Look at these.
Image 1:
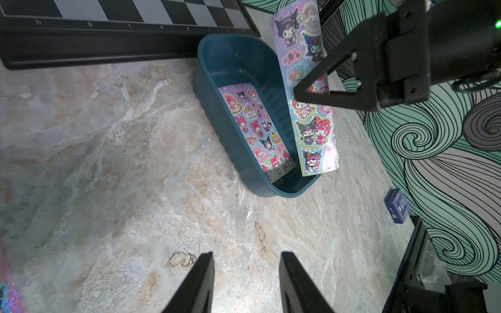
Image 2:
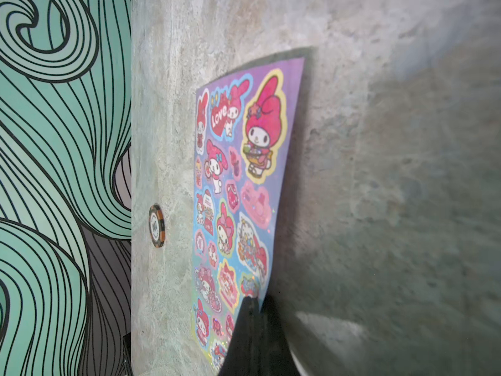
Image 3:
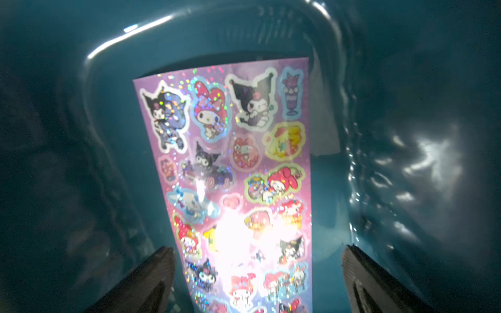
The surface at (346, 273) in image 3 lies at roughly ten centimetres from the camera.
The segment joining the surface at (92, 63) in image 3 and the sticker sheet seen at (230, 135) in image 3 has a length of seven centimetres.
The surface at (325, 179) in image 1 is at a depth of thirty-nine centimetres.
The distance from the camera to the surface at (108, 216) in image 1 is eighteen centimetres.
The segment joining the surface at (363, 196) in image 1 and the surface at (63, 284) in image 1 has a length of fifty-five centimetres.
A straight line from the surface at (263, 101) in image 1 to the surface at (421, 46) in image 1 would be twenty-five centimetres long.
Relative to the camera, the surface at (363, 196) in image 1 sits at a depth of forty-five centimetres.
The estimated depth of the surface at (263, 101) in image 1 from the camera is thirty-six centimetres.
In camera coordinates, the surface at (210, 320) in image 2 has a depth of thirteen centimetres.
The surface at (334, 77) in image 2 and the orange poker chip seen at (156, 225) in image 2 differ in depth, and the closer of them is the surface at (334, 77) in image 2.
